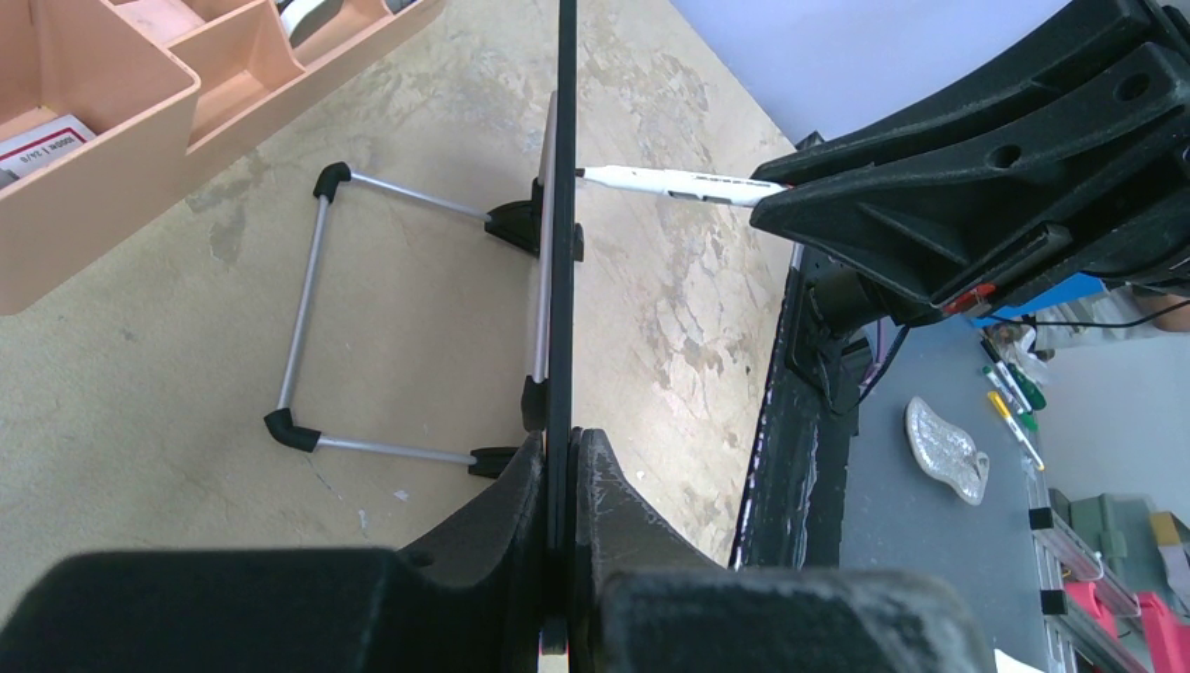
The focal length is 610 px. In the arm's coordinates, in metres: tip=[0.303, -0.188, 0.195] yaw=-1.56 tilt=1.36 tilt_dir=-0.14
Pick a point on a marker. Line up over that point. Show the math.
Marker: at (705, 188)
Where the gripper would land: (352, 544)
Gap right in the picture ≈ 0.052 m
Gap up in the picture ≈ 0.107 m
Picture right, in the arm's axes = (cos(yaw), sin(yaw)) = (cos(-1.56), sin(-1.56)) = (0.011, -1.000)
Picture up, in the arm's axes = (-sin(yaw), cos(yaw)) = (1.000, 0.011)
Move = gap right × picture right + gap up × picture up = 0.052 × (0.011, -1.000) + 0.107 × (1.000, 0.011) = (0.108, -0.051) m
Goal = tip + move = (0.303, -0.188) + (0.108, -0.051) = (0.411, -0.239) m
Distance to move = √(0.108² + (-0.051)²) = 0.119 m
Already lined up (within 0.02 m)? 0.119 ≥ 0.02, so no
